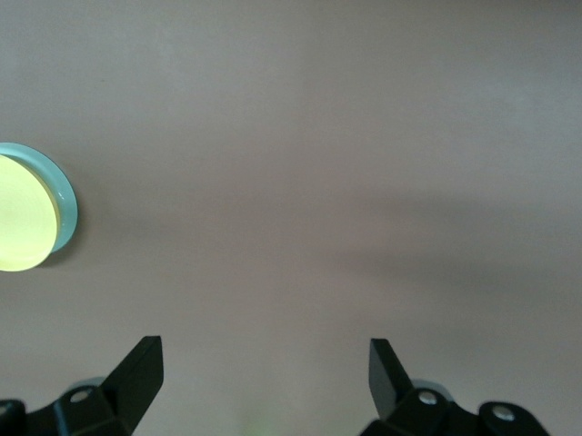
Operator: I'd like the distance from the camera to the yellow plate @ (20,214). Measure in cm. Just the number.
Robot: 52.4
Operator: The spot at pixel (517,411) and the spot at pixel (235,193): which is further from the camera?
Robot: spot at pixel (235,193)
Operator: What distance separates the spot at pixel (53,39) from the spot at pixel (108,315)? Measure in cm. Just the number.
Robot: 43.1
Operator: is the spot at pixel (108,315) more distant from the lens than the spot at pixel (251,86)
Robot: Yes.
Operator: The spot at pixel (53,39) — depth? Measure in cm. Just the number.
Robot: 48.2
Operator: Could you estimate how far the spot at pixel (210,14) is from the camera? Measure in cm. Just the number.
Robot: 46.2
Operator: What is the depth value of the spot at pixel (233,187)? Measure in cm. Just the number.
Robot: 52.5
